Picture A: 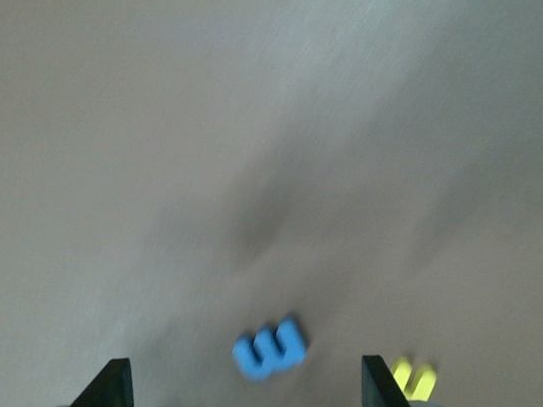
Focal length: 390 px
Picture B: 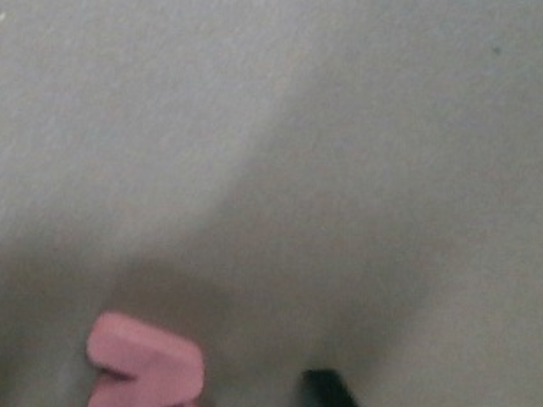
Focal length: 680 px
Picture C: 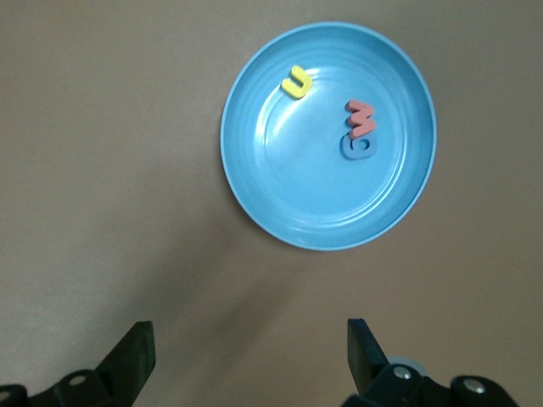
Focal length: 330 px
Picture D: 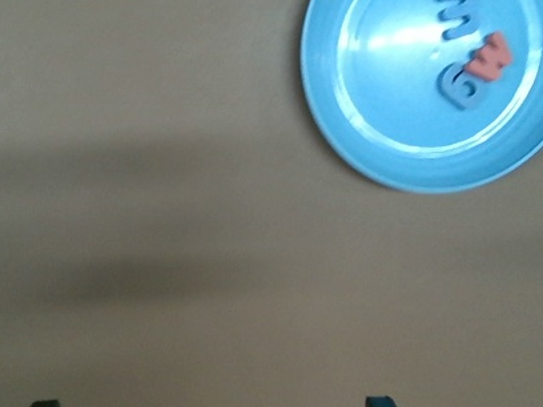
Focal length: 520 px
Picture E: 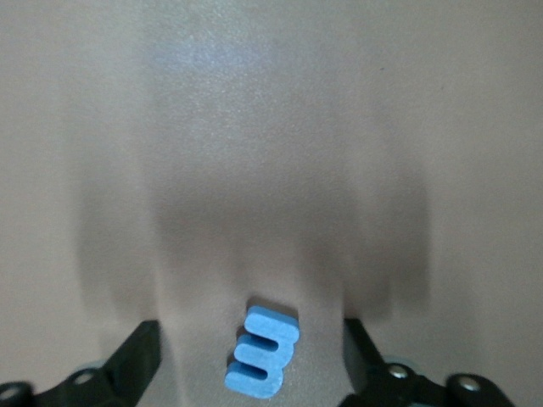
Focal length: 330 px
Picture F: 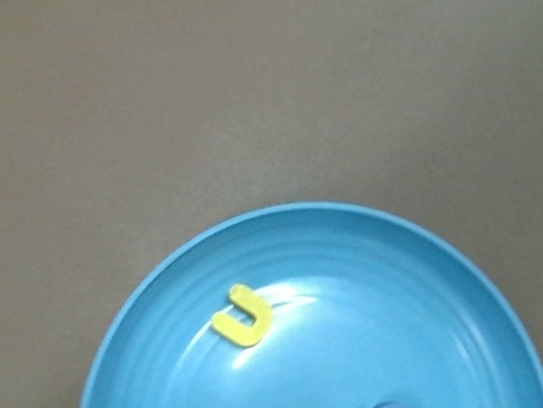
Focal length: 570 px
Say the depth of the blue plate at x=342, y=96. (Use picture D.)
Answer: The blue plate at x=342, y=96 has a depth from the camera of 37.8 centimetres.
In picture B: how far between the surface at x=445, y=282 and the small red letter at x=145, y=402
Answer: In the real scene, the surface at x=445, y=282 and the small red letter at x=145, y=402 are separated by 6.7 centimetres, point to point.
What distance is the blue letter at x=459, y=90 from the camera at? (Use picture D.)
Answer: The range from the camera to the blue letter at x=459, y=90 is 37.9 centimetres.
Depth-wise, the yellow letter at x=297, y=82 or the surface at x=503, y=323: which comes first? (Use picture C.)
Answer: Depth-wise, of the yellow letter at x=297, y=82 and the surface at x=503, y=323, the nearer is the yellow letter at x=297, y=82.
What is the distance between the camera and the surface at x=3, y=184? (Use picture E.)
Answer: The camera's distance to the surface at x=3, y=184 comes out to 14.0 centimetres.
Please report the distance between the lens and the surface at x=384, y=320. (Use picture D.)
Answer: The surface at x=384, y=320 sits 42.3 centimetres from the camera.
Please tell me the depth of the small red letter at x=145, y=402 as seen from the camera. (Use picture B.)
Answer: Seen from the camera, the small red letter at x=145, y=402 lies at a depth of 14.0 centimetres.
